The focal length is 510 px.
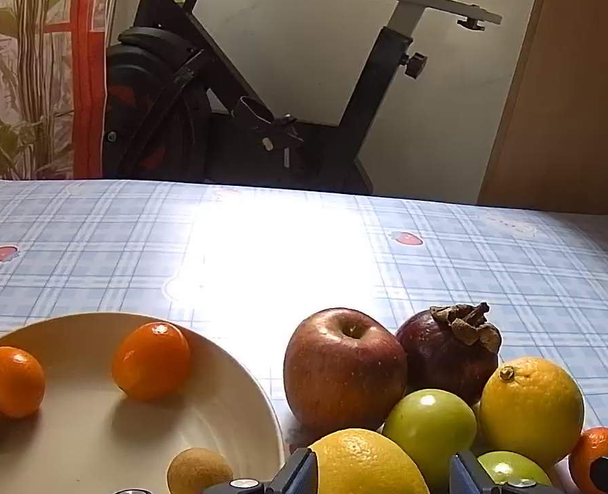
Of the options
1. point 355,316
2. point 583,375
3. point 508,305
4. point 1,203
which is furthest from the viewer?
point 1,203

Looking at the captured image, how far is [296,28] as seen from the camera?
1.300 m

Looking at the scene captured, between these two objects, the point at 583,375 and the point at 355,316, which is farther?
the point at 583,375

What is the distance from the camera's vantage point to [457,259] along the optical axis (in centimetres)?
43.6

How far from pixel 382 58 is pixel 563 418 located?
0.884 metres

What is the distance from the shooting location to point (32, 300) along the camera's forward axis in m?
0.335

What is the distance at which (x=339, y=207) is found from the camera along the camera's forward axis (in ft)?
1.656

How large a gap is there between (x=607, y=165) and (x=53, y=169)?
106.5 cm

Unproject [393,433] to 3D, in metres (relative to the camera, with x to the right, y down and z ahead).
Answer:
(0.040, 0.084, 0.219)

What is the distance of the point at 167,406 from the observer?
0.256 m

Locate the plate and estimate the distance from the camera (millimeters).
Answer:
[70, 477], 211 millimeters

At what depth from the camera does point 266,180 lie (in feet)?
3.779

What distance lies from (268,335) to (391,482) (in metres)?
0.160

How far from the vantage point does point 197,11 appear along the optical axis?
1.357 metres

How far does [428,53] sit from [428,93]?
10.3 cm

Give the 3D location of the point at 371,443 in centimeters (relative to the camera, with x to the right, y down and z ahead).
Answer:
(2.6, 7.7, 19.0)

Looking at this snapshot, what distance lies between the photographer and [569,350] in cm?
33.7
